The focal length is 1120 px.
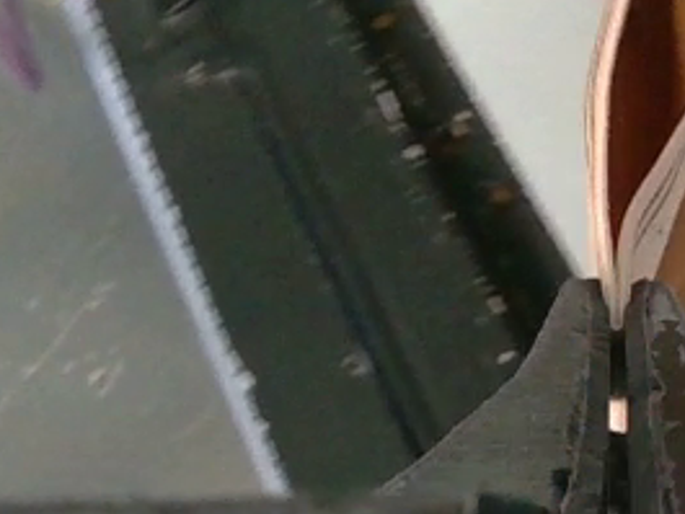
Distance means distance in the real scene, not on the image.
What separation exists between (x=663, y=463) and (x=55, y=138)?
543 mm

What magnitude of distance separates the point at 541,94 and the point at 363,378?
0.136 meters

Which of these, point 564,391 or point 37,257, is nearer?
point 564,391

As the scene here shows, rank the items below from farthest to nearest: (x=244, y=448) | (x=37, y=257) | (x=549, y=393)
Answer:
(x=37, y=257) → (x=244, y=448) → (x=549, y=393)

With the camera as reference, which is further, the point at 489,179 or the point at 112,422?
the point at 112,422

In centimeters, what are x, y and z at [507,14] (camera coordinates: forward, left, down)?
(45.4, -6.8, -10.0)

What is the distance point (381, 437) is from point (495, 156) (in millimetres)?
122

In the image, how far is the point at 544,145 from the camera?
0.436m

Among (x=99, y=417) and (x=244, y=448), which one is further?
(x=99, y=417)

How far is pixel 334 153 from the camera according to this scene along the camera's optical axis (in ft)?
1.623

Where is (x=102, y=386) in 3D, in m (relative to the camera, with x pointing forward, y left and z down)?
(0.554, 0.104, 0.058)

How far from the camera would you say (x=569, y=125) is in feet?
1.410

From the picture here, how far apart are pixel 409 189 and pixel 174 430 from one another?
0.499 feet

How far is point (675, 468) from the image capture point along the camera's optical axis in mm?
82

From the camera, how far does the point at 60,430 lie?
1.854ft

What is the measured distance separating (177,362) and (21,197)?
5.34 inches

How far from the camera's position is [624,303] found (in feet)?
0.422

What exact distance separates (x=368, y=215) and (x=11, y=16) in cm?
25.8

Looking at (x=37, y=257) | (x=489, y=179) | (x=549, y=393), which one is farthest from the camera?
(x=37, y=257)

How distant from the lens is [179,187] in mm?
541

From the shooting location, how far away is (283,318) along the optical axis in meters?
0.496

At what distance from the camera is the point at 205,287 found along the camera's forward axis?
52.5 centimetres

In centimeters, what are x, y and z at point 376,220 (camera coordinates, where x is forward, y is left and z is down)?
(47.8, -1.5, -1.5)
